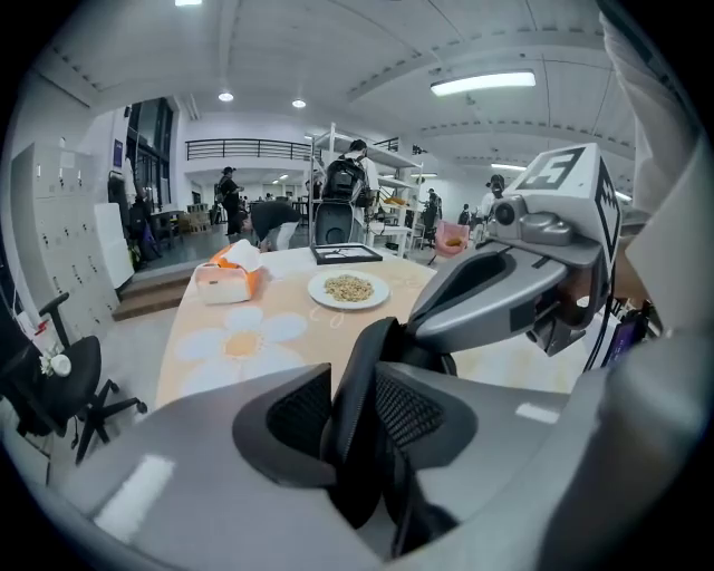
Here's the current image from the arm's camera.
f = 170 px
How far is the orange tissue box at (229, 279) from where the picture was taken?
About 0.238m
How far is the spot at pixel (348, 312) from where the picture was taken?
About 0.261m
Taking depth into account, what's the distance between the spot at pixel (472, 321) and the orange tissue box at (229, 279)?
About 0.309m
